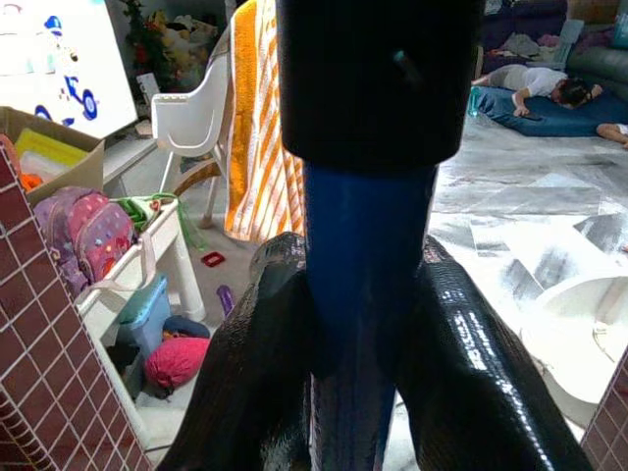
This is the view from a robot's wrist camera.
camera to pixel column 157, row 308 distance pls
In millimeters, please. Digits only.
1103
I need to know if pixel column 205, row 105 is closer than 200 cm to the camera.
yes
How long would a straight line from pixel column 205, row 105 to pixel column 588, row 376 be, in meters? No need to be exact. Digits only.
1.11
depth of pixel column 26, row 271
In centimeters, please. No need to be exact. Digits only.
53
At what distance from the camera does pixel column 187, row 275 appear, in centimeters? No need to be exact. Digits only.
114
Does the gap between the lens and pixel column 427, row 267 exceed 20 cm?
no
